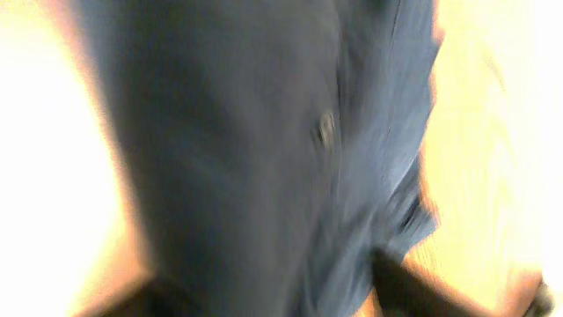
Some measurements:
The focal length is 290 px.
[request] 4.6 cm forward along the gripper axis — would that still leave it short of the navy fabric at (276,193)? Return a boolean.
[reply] true
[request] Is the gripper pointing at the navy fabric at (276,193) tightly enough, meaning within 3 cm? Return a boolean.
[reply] false
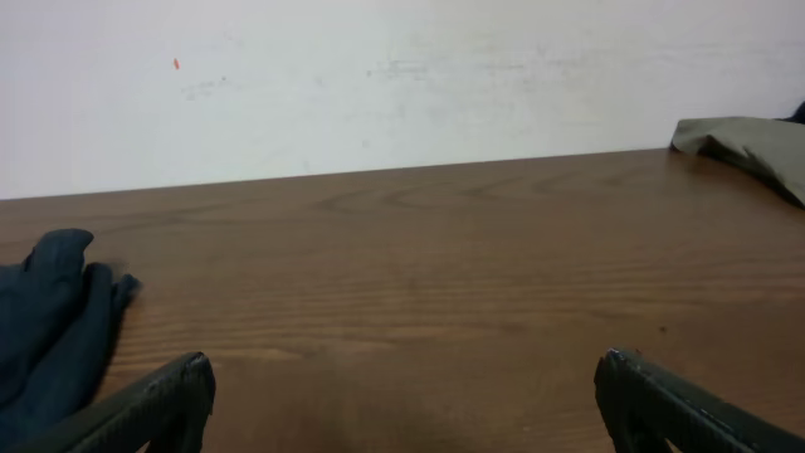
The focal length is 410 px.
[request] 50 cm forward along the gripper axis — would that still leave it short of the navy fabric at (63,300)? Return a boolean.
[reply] false
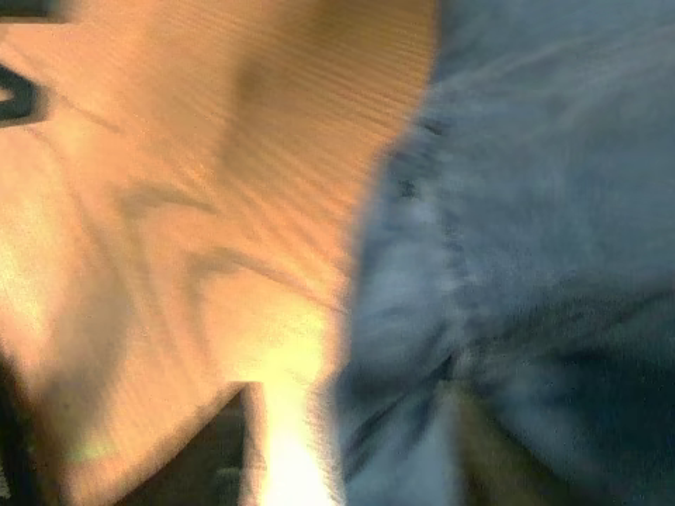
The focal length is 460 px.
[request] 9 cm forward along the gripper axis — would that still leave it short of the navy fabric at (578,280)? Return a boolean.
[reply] false
